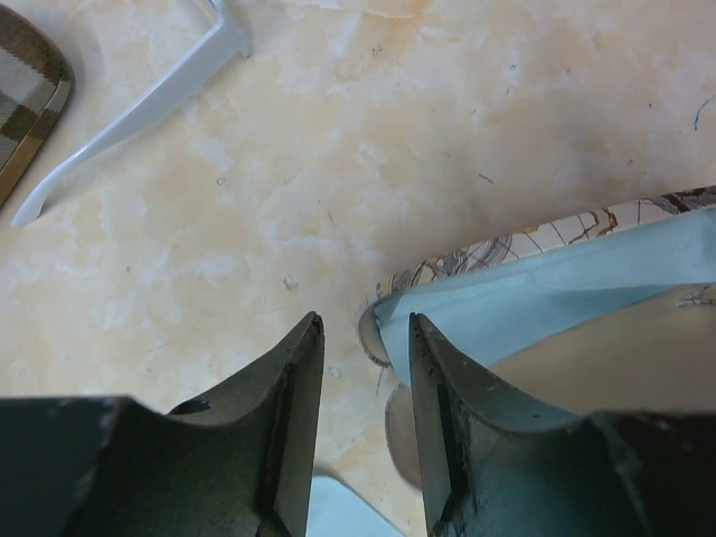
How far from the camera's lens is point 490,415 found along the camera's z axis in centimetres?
6.7

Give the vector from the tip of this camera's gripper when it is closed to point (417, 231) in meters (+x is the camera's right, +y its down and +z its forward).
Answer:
(0.025, -0.037, 0.058)

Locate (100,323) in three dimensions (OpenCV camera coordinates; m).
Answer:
(-0.132, 0.027, 0.216)

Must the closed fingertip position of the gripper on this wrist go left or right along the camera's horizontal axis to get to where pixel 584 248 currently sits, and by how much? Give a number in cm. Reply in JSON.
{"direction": "right", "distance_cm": 8.0}

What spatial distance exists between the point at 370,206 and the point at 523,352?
0.10 meters

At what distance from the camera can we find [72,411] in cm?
3.4

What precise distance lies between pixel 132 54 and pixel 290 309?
0.16 m

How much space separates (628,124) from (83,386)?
0.29 meters

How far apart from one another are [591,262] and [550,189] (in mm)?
49

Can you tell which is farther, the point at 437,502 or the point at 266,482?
the point at 437,502

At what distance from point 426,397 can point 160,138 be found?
19.3cm

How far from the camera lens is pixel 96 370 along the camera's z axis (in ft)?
0.70

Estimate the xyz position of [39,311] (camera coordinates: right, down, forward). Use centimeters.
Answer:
(-16.4, 2.2, 21.9)

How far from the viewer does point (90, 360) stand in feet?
0.71

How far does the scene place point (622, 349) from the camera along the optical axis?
0.18 meters

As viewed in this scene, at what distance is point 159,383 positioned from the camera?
212 mm

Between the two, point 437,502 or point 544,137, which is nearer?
point 437,502

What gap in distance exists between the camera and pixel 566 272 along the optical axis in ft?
0.57

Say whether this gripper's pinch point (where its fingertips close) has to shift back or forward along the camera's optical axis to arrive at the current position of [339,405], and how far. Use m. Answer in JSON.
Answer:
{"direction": "forward", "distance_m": 0.055}

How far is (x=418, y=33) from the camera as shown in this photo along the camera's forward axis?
0.699ft

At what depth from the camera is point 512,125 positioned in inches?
8.13

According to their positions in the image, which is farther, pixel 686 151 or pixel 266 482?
pixel 686 151

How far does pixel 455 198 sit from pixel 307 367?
12.7 centimetres

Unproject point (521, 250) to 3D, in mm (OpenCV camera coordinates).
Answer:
(55, -7, 151)

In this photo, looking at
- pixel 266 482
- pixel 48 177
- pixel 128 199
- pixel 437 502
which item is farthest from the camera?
pixel 128 199

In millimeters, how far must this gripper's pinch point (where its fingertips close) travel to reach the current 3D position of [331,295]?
61

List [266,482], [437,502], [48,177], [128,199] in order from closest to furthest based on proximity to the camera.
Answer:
[266,482], [437,502], [48,177], [128,199]
